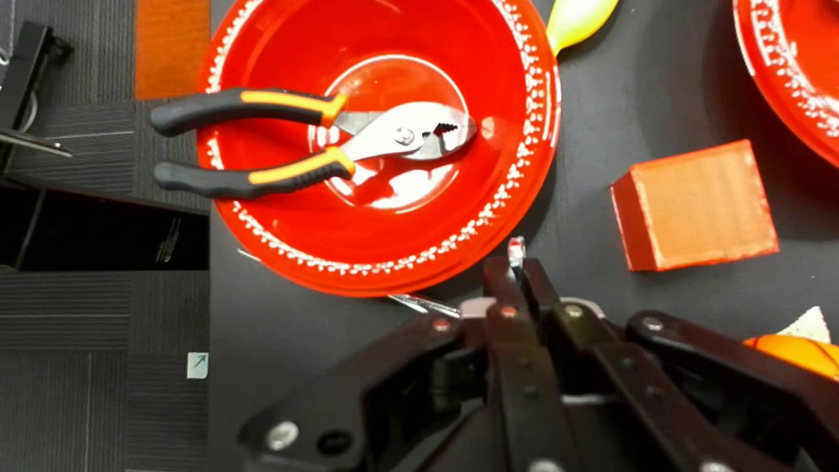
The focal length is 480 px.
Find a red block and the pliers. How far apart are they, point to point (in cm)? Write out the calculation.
Red block: at (689, 197), depth ~ 20.3 cm
Pliers: at (417, 132), depth ~ 25.0 cm
Offset across the image ~ 12.1 cm
Depth offset = 25.0 - 20.3 = 4.7 cm
Straight-line distance = sqrt(offset across the image**2 + depth offset**2) = sqrt(12.1**2 + 4.7**2) = 13.0 cm
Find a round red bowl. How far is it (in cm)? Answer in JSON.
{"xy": [371, 236], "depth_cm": 24.5}
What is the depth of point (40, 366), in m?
1.228
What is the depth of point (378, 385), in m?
0.097
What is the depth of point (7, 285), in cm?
124.9
